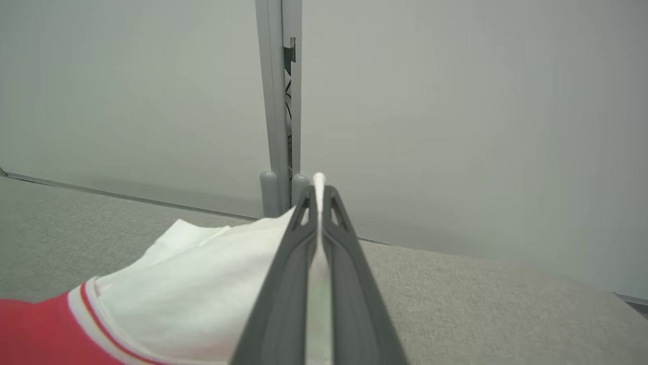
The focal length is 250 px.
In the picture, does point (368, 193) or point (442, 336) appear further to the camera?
point (368, 193)

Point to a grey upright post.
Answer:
(279, 101)

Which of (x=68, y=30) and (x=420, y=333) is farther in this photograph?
(x=68, y=30)

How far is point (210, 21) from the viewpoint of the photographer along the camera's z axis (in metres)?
0.370

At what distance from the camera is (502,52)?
13.08 inches

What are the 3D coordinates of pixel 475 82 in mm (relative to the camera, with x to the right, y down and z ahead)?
(225, -142, 359)

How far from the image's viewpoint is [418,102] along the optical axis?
0.387 metres

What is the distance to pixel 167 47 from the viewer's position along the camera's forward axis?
15.71 inches

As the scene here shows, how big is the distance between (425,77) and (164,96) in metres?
0.449

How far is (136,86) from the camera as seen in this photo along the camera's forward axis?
1.452 ft

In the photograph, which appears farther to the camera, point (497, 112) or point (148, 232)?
point (497, 112)

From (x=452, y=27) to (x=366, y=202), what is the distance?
32.1 centimetres

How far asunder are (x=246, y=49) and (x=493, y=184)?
0.480 metres

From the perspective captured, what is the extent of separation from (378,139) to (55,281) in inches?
16.92

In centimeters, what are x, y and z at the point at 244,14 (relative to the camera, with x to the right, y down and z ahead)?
(-11.5, -24.2, 35.8)

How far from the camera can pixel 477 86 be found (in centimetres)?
36.2

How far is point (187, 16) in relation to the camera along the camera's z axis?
1.212ft

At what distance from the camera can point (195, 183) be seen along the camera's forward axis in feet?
1.812
